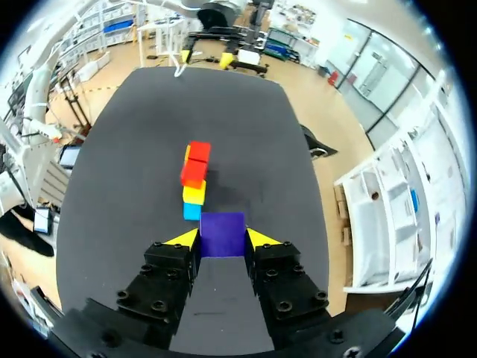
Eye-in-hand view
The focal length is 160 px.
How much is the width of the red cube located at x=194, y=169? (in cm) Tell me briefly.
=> Approximately 3.2 cm.
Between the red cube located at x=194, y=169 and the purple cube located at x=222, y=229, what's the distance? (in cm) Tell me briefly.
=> Approximately 10.9 cm.
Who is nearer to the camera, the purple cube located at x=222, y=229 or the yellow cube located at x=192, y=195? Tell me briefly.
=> The purple cube, by the look of it.
